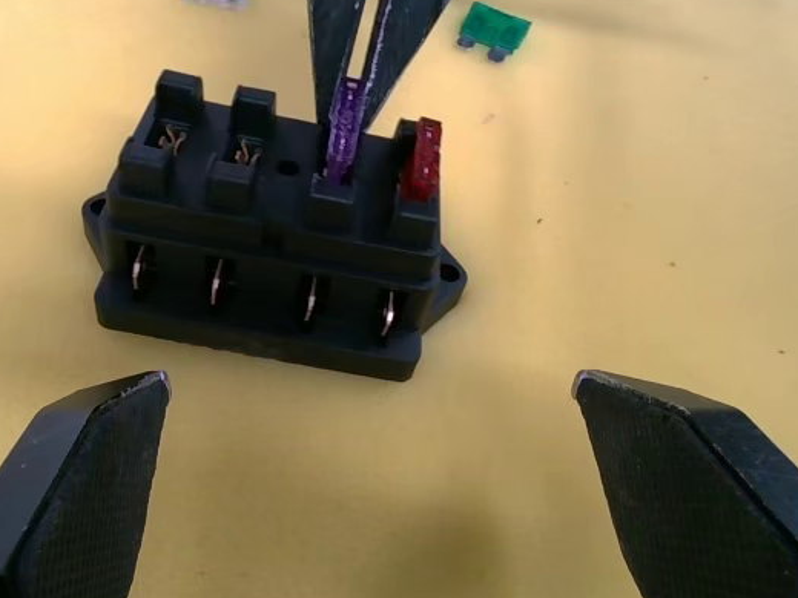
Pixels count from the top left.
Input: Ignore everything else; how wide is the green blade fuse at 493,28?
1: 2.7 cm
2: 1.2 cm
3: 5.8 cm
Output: 2
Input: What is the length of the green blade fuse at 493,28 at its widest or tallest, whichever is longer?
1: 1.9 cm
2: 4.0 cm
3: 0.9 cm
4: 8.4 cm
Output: 1
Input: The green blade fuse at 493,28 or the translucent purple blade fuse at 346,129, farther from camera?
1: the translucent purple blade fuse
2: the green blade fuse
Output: 2
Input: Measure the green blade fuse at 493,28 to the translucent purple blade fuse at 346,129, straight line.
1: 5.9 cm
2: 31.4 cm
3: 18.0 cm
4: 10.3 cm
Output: 4
